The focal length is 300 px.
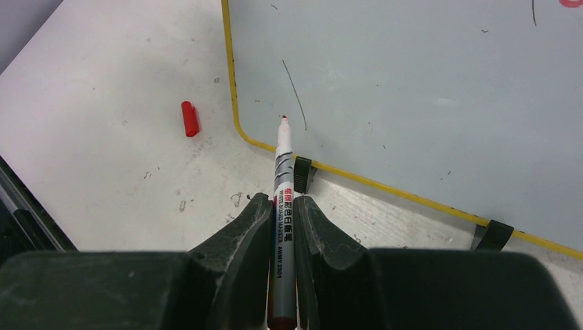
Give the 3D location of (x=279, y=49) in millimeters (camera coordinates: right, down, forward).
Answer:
(-7, -82, 210)

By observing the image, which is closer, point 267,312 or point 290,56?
point 267,312

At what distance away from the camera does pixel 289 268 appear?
10.8 cm

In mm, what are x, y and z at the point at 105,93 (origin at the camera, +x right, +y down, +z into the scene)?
(-239, -92, 385)

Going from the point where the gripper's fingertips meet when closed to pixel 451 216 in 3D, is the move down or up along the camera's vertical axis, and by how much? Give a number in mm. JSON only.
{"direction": "down", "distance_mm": 22}

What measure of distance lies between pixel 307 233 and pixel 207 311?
0.176 feet

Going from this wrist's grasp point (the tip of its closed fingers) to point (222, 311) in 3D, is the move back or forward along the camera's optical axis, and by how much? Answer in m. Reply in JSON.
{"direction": "back", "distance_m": 0.101}

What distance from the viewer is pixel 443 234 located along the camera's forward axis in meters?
0.228

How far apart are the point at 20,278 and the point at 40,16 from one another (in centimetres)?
64.4

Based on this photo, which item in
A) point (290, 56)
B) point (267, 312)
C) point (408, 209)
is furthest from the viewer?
point (408, 209)

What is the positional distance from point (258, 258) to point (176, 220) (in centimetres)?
24.5

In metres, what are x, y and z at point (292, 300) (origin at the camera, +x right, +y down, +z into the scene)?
(0.001, 0.046, 0.101)

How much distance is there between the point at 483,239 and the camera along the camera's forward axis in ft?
0.642

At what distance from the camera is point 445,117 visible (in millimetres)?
179

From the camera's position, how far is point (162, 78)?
1.194 ft

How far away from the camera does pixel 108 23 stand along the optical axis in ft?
1.406

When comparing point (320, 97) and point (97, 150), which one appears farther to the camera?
point (97, 150)

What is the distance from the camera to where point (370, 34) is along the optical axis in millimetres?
175

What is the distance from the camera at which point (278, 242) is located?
4.51 inches

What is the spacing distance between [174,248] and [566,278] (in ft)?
1.025

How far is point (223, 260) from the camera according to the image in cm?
6.9

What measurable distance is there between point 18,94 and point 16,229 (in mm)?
217

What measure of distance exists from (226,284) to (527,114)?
0.183 m

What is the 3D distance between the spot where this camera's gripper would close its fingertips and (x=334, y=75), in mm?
99

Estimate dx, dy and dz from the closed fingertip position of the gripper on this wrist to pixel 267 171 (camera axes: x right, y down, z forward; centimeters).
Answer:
(-1.8, -1.2, 13.7)

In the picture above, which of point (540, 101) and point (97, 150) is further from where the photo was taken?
point (97, 150)

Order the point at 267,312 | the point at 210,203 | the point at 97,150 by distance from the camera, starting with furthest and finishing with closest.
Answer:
the point at 97,150 > the point at 210,203 > the point at 267,312
